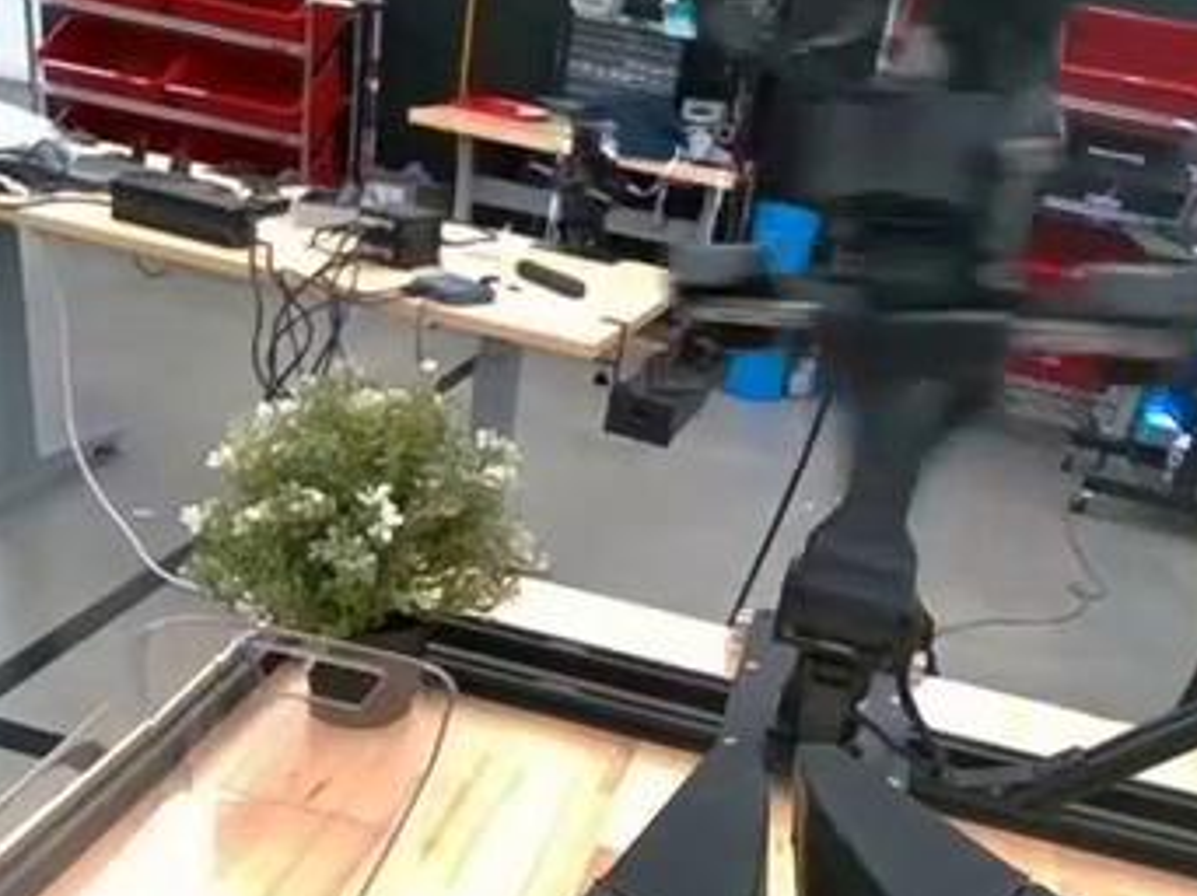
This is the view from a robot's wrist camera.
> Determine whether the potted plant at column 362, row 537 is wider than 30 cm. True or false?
false
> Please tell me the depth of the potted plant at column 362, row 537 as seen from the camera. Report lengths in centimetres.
61.6 cm
